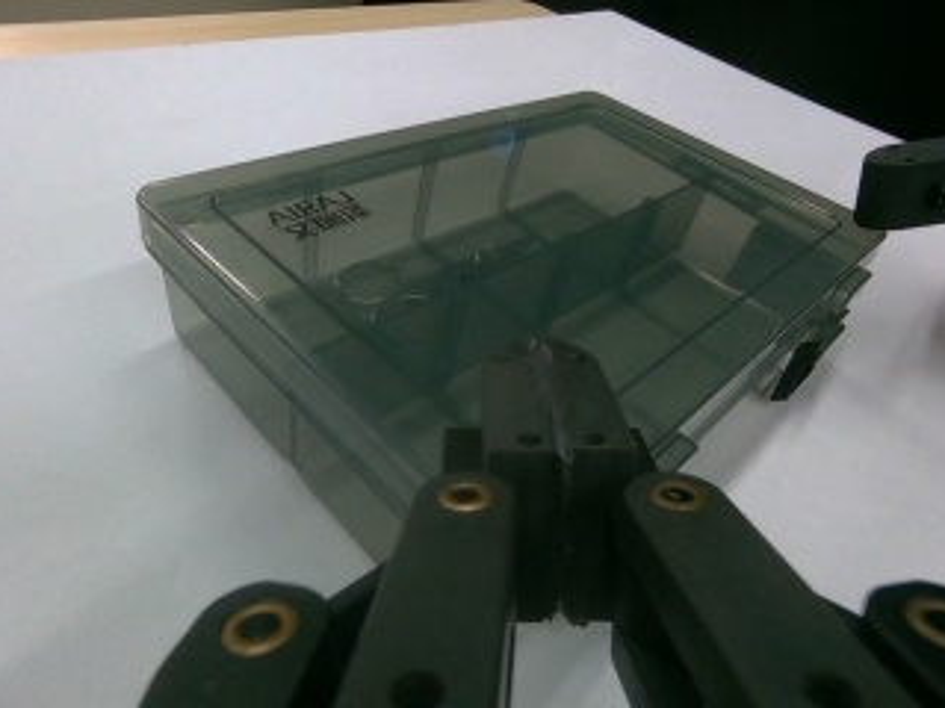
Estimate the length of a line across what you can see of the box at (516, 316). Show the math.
Physical size ≈ 21.4 cm
Edge pixels: (219, 380), (880, 238)
Apparent size = sqrt((880 - 219)^2 + (380 - 238)^2) = 676 px
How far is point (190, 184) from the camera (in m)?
0.17
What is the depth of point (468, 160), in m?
0.24
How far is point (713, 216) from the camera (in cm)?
25.6
